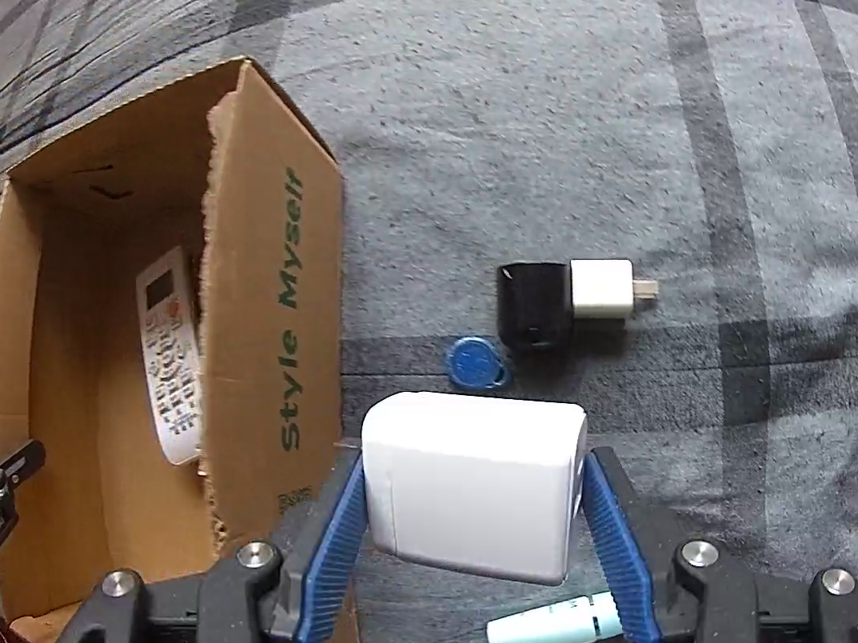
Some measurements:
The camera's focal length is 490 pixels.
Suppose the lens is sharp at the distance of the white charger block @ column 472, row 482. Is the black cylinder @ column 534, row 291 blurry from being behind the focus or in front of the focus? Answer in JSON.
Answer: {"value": "behind the focus"}
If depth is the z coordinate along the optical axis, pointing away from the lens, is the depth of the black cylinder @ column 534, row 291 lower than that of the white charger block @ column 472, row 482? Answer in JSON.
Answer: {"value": "no"}
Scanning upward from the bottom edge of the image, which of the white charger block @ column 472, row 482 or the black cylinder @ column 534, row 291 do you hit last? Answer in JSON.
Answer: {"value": "the black cylinder"}
